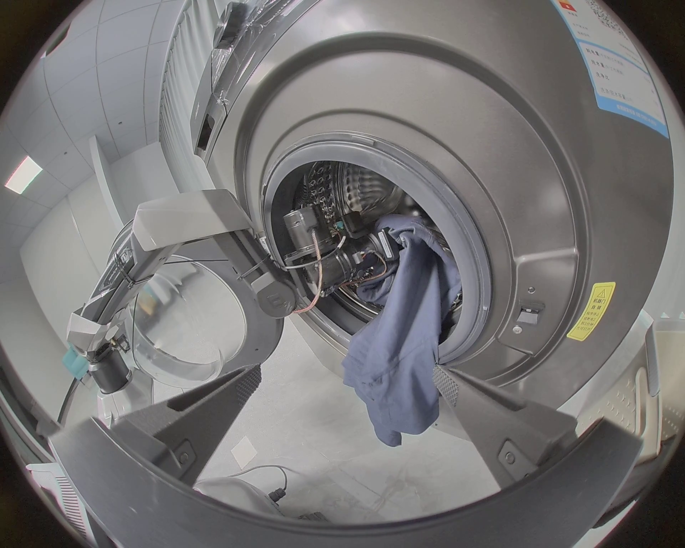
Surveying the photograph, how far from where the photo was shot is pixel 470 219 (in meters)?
0.10

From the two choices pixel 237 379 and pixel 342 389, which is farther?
pixel 342 389

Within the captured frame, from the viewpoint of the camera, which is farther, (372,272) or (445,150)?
(372,272)

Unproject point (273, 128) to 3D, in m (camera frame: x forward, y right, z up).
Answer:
(0.158, -0.074, 0.153)

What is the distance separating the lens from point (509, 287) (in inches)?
4.23

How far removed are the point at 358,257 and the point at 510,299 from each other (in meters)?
0.19

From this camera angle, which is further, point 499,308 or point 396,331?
point 396,331

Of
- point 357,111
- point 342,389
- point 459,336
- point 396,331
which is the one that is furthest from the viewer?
point 342,389

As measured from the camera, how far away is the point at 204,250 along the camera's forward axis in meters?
0.29

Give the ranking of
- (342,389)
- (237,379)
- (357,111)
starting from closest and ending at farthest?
(237,379), (357,111), (342,389)

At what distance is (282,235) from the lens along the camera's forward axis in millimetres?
302

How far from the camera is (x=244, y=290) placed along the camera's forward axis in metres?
0.34

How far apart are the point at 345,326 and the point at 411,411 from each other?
0.19 m

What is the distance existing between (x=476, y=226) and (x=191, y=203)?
27.9 cm

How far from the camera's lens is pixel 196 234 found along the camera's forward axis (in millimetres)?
175

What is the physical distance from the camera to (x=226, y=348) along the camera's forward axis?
1.256 feet

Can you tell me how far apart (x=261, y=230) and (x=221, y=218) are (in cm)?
13.0

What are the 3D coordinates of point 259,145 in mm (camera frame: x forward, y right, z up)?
(186, -102, 155)

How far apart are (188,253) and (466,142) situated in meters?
0.41

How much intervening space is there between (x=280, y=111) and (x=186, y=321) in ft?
1.45

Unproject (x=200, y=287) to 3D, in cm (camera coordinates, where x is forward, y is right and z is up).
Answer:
(31.3, -28.6, -2.9)

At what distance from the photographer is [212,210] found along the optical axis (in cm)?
18.6

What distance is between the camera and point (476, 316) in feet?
0.45
